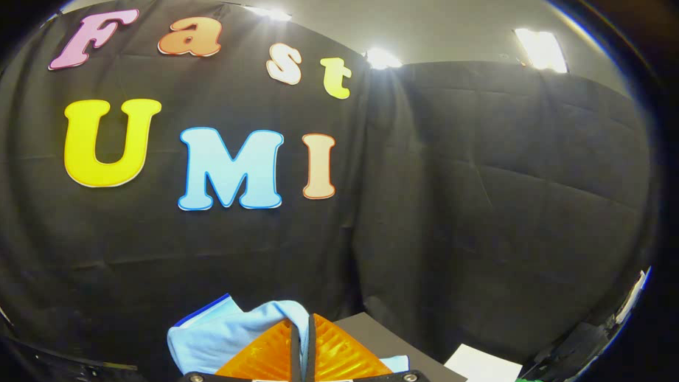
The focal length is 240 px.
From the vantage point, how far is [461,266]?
862mm

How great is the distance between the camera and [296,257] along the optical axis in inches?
36.48

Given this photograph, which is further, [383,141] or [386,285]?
[383,141]

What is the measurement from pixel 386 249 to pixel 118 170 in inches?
42.33

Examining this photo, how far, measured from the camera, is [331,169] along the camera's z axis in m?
1.029

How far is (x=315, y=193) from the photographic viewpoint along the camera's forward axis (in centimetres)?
97.5

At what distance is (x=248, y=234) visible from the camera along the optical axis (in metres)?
0.788

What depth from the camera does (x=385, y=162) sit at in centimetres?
110.8

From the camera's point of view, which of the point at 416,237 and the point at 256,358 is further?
the point at 416,237

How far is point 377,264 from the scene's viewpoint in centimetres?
102.6

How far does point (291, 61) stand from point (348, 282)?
122.0 cm

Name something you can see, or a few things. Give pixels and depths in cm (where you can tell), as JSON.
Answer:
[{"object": "black booth wall", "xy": [496, 199], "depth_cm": 81.6}, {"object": "flat dark grey panel", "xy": [399, 347], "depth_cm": 33.3}, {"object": "white sheet", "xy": [483, 380]}, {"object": "dark structure", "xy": [91, 376]}, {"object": "light blue garment", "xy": [214, 343]}]

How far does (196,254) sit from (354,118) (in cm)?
96.0

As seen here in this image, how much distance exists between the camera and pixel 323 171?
0.996 metres

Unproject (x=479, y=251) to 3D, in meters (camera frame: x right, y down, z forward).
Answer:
(0.574, 0.257, 0.828)

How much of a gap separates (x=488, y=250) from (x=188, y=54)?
137.3 cm

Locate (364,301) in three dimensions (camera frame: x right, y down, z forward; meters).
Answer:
(0.129, 0.574, 1.000)

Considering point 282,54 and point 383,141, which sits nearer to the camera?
point 282,54
